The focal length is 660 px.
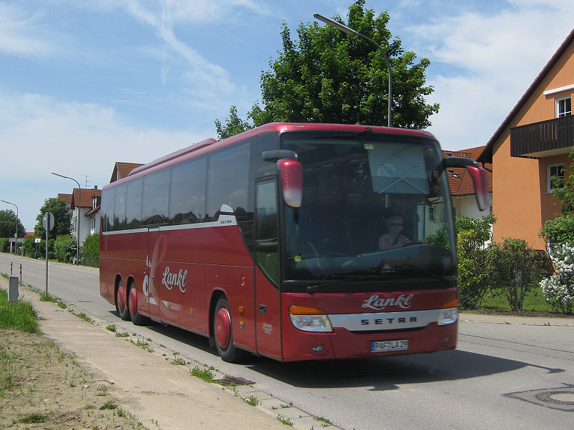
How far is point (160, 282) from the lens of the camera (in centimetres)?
1318

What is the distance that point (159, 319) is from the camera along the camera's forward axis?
13420 millimetres

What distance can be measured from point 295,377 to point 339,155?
10.2ft

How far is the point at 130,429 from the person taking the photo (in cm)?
557

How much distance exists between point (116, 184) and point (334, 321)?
35.0 ft

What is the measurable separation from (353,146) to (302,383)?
3.15m

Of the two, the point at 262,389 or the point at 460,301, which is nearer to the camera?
the point at 262,389

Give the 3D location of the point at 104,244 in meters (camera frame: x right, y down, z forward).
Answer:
(-4.97, 0.81, 17.96)

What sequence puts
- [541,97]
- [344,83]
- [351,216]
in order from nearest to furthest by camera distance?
[351,216] → [344,83] → [541,97]

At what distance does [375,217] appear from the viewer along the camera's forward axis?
8100mm

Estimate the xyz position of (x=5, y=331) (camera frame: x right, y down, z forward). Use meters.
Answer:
(-5.05, 2.09, 11.79)

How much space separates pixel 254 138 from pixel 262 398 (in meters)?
3.56

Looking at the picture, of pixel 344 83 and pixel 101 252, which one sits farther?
pixel 344 83

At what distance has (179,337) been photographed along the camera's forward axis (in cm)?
1333

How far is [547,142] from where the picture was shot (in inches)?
1154

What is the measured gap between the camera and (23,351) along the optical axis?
31.5ft

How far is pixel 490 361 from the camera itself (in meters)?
9.95

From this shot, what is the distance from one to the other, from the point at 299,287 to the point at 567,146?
79.3ft

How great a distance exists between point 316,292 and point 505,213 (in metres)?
27.9

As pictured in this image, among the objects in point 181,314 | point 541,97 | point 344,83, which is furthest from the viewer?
point 541,97

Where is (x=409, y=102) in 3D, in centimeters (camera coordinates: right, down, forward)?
(469, -429, 2511)

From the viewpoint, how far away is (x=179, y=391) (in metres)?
7.53
